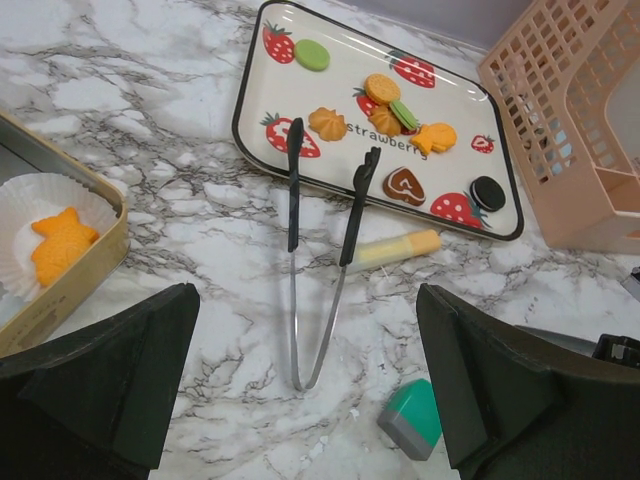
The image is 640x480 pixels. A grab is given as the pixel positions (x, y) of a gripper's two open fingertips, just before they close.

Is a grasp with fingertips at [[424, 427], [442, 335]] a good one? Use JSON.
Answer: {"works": false, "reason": "finger_hits_object"}

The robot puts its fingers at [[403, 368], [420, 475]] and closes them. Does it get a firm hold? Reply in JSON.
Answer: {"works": true}

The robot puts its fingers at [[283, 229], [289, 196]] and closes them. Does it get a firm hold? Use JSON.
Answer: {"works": false, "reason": "too_narrow"}

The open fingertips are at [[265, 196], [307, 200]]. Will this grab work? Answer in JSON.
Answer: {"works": true}

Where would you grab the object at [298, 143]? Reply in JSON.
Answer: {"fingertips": [[271, 206], [303, 209]]}

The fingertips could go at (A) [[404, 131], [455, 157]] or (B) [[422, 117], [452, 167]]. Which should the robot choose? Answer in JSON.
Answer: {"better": "B", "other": "blocked"}

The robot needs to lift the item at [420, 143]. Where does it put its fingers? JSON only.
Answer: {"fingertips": [[419, 115], [450, 169]]}

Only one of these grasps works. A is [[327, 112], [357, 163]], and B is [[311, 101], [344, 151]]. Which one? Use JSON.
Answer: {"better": "B", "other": "slips"}

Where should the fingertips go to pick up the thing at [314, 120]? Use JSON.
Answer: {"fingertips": [[309, 103], [346, 148]]}

